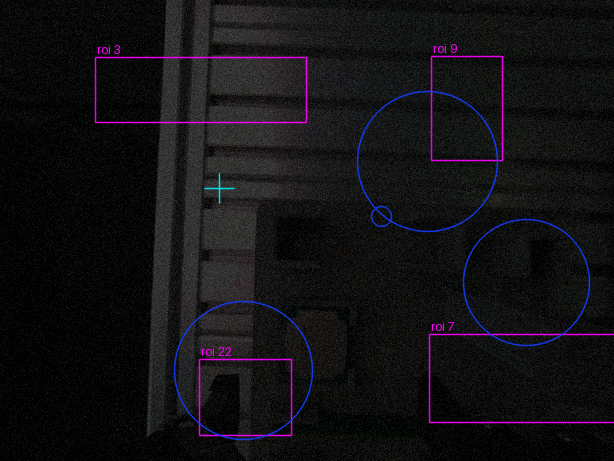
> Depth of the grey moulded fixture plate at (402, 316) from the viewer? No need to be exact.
0.28 metres
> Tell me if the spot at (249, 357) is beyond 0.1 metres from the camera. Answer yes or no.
yes
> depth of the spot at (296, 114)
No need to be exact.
0.29 metres
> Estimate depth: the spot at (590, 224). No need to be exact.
0.29 metres
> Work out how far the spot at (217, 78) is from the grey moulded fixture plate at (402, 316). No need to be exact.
0.23 metres
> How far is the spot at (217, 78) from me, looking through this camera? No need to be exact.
0.29 metres
